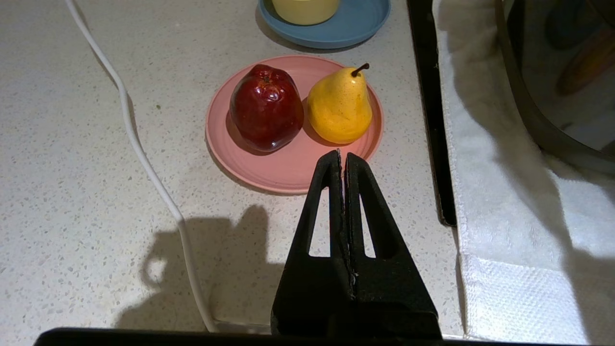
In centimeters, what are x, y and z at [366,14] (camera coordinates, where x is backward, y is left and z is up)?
(-47.8, -8.9, 25.1)

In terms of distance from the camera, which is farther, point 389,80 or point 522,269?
point 389,80

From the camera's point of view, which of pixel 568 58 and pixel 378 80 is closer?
pixel 568 58

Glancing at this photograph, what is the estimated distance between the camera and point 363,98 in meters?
0.305

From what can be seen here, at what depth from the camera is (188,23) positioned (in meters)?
0.472

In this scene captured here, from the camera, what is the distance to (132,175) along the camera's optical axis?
0.345m

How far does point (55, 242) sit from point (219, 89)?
23.2 centimetres

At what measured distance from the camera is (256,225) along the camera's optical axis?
12.52 inches

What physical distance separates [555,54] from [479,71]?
118mm

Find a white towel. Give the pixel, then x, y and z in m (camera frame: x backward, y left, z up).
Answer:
(504, 240), at (-0.302, -0.191, -0.061)

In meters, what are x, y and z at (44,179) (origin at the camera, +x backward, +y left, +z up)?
(-0.341, 0.290, -0.002)

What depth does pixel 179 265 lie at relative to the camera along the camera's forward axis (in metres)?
0.297

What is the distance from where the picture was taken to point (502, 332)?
0.264 metres

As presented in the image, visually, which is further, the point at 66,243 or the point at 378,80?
the point at 378,80

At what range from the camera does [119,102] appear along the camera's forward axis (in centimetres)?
39.6

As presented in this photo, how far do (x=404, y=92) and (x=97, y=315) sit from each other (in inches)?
16.33

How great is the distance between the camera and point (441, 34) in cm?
44.5

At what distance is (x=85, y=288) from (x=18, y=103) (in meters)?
0.275
